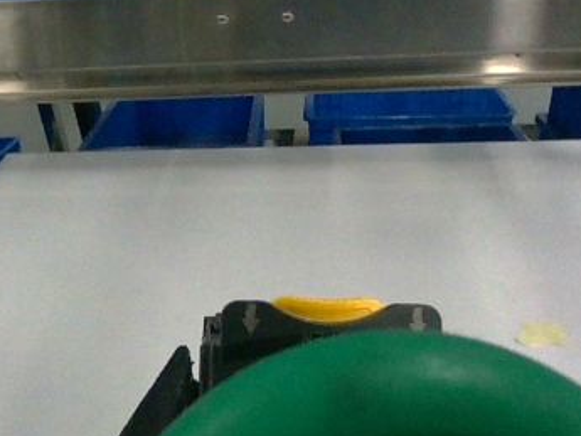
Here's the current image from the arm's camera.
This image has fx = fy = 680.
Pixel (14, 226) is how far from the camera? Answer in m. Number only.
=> 0.61
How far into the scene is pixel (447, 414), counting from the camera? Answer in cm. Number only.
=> 7
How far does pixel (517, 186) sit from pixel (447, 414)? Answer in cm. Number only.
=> 60
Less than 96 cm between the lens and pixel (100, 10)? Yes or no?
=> Yes.
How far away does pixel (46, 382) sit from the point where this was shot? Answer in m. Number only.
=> 0.47
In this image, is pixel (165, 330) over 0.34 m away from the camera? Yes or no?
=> Yes.
